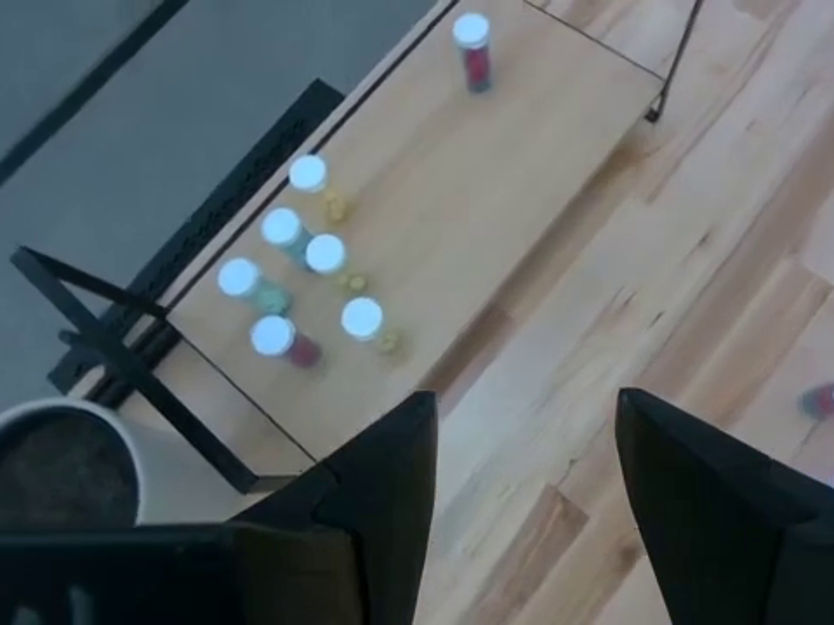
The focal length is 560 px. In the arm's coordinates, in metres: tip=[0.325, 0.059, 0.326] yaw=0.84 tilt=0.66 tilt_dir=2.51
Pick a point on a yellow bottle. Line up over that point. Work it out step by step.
Yellow bottle: at (308, 167)
Spot straight below the gripper: (524, 477)
Offset right in the picture ≈ -0.147 m
Offset up in the picture ≈ 0.208 m
Picture right, in the arm's axes = (cos(yaw), sin(yaw)) = (cos(0.84), sin(0.84)) = (0.667, 0.745)
Picture up, in the arm's axes = (-sin(yaw), cos(yaw)) = (-0.745, 0.667)
Move = offset right · picture right + offset up · picture up = -0.147 · (0.667, 0.745) + 0.208 · (-0.745, 0.667) = (-0.253, 0.029) m
Goal = tip + move = (0.325, 0.059) + (-0.253, 0.029) = (0.072, 0.088) m
Distance to move = √((-0.253)² + 0.029²) = 0.255 m
Lined up before the move (within 0.02 m)? 0.255 ≥ 0.02, so no
